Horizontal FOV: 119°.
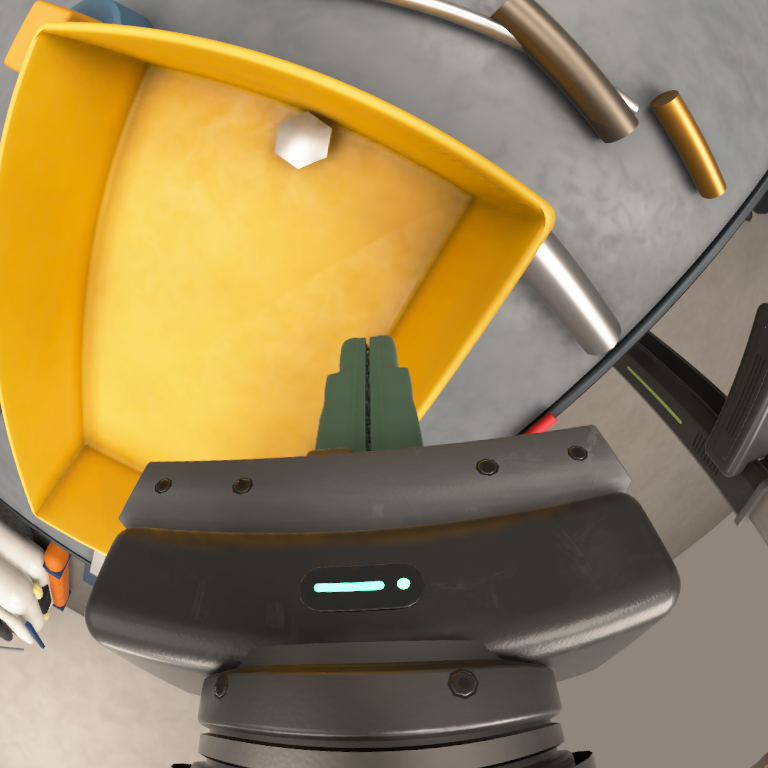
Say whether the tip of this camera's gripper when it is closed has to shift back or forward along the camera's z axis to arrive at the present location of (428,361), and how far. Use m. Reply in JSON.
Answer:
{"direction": "forward", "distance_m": 0.116}

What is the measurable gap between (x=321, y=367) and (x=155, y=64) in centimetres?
40.8

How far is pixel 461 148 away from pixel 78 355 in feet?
1.736

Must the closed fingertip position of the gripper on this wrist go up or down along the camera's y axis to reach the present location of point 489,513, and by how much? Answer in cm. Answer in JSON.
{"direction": "down", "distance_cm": 3.6}

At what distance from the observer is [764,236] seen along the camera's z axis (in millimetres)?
1026

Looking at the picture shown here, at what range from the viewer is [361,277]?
0.380 meters

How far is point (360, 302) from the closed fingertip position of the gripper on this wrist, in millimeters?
245

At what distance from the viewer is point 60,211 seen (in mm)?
239

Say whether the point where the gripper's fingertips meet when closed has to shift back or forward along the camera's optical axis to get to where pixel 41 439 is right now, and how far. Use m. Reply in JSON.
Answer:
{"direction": "forward", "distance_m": 0.181}

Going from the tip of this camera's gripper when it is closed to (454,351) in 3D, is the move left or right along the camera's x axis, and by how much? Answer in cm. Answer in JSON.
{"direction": "right", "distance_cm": 5.3}

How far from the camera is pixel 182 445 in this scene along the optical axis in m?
0.498

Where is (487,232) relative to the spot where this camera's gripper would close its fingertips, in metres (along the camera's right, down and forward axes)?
(0.088, -0.108, 0.105)

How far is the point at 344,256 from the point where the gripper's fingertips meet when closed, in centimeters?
23.9

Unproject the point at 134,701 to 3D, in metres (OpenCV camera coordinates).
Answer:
(-3.507, 4.462, 2.950)

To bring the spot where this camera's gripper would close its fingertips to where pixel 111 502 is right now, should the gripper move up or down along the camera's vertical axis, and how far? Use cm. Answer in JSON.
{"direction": "down", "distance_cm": 19.9}

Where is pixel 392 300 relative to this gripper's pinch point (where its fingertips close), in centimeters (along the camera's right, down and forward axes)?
(1.6, -7.9, 23.2)

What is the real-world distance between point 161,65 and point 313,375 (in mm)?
406

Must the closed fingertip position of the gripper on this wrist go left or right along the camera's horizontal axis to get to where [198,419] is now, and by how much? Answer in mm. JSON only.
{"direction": "left", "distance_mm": 254}

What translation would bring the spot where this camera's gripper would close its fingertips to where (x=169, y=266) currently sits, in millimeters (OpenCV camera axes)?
(-238, -122, 194)

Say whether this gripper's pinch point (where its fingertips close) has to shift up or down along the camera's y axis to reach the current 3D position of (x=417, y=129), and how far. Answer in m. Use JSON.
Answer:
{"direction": "up", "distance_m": 0.124}
